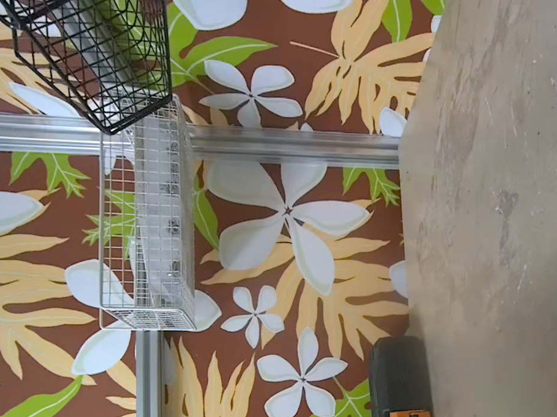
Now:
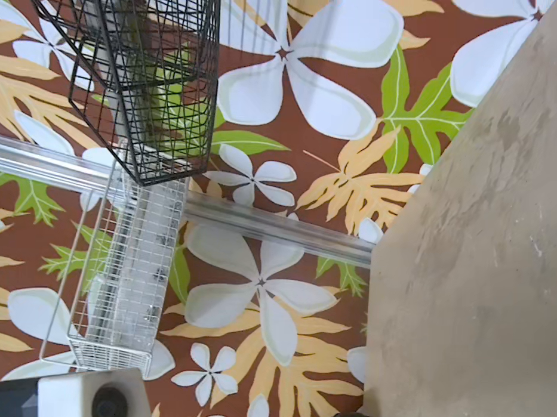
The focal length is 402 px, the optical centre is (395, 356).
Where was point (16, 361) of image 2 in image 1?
[86, 332]
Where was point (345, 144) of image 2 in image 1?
[333, 18]
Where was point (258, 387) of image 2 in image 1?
[303, 321]
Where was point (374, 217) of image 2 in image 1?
[392, 105]
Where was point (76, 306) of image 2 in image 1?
[124, 272]
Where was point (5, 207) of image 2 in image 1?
[40, 187]
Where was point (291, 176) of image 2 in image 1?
[288, 78]
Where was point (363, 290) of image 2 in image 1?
[397, 196]
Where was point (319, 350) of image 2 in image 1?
[359, 272]
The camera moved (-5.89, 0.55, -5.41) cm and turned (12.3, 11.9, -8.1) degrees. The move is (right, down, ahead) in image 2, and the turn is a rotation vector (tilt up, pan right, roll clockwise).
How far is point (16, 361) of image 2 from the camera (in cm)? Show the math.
In image 1: (86, 332)
Lens distortion: small
Without the rotation = (86, 332) rotated by (-12.3, -11.9, 8.1) degrees = (-72, 363)
Parallax in x = -72 − 16 = -88 px
Pixels from centre = -72 − 395 = -467 px
Depth = (focal length × move right − pixels from centre × move ahead) / parallax = (402 × (-5.89) − (-467) × (-5.41)) / (-88) = (-2367.78 − 2526.47) / (-88) = -4894.25 / (-88) = 55.6 cm
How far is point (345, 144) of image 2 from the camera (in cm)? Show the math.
In image 1: (333, 18)
Lens distortion: small, but non-square pixels can throw off triangulation
Depth by eye ≈ 58.0 cm
